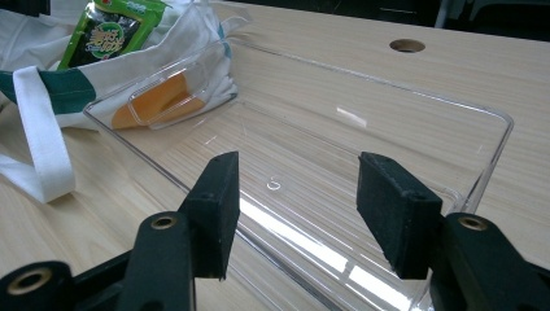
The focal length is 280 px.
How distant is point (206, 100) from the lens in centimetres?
32.9

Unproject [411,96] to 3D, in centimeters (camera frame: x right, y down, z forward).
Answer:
(15.8, -6.9, 32.1)

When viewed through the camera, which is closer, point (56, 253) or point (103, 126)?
point (56, 253)

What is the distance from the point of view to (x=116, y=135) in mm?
307

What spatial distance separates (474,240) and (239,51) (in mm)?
448

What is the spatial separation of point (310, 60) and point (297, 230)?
0.281 meters

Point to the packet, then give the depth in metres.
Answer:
(107, 33), 0.354 metres

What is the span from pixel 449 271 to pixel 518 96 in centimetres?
33.8

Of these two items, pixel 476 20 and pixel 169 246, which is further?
pixel 476 20

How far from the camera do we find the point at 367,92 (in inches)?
13.20

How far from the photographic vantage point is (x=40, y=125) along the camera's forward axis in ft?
0.786

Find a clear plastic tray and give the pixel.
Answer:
[363, 122]

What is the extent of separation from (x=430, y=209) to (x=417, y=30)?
48.1cm

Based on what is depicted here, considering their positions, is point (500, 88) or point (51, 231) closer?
point (51, 231)

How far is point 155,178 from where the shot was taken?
0.868 feet

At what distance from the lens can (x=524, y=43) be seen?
15.21 inches

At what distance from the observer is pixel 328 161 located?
0.850 feet

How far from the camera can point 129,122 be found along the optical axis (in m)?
0.307

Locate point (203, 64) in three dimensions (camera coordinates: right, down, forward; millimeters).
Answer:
(-75, -98, 299)
